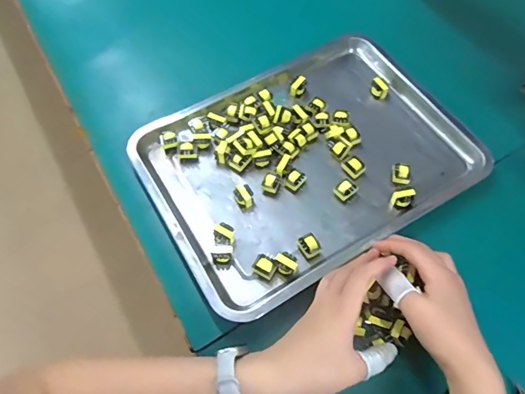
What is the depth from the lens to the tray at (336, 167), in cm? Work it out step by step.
Opposite edges: (175, 245), (428, 94)
Physical size across the line of sight ≈ 38.6 cm
Size in pixels = √((428 − 175)² + (245 − 94)²) = 295 px
Focal length ≈ 410 px
Depth = focal length × physical size ÷ size in pixels = 410 × 38.6 ÷ 295 = 53.6 cm
